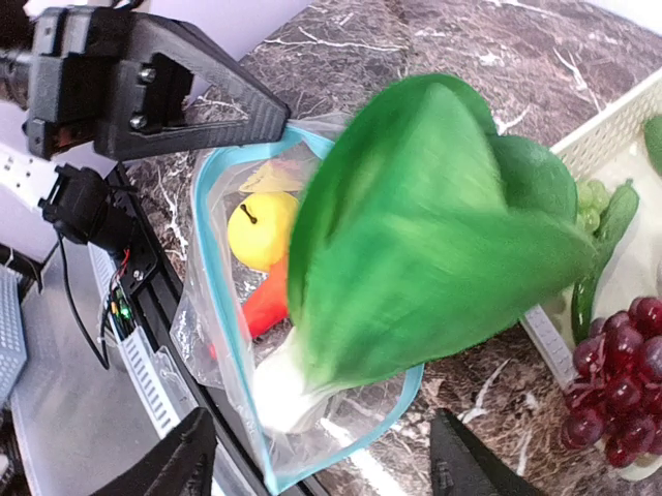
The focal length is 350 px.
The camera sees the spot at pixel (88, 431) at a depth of 14.3 inches.
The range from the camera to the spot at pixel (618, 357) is 5.0 inches.
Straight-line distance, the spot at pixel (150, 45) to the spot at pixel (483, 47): 16.6 inches.
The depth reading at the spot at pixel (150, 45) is 4.5 inches.
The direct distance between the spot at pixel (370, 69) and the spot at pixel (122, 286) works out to 17.6 inches.
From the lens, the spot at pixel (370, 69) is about 16.9 inches away.
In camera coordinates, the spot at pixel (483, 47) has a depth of 14.8 inches.
